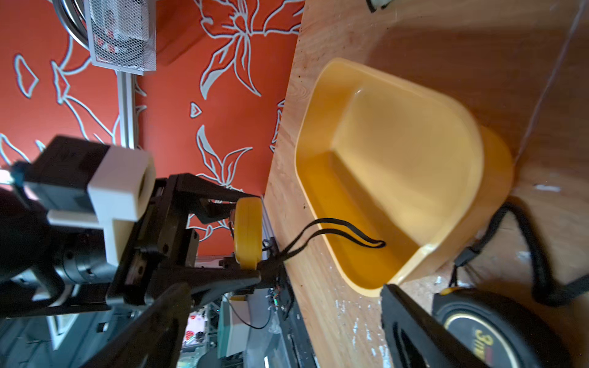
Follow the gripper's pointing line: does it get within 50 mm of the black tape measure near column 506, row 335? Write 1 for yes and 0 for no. 0
